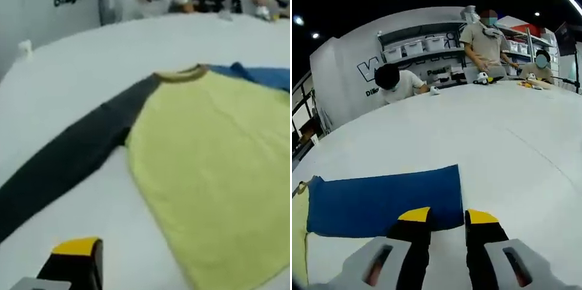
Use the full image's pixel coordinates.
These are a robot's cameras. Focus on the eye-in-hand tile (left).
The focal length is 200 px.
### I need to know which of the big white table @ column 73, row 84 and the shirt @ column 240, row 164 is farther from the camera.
big white table

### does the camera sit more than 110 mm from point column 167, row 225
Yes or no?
yes

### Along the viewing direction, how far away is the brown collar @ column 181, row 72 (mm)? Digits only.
452

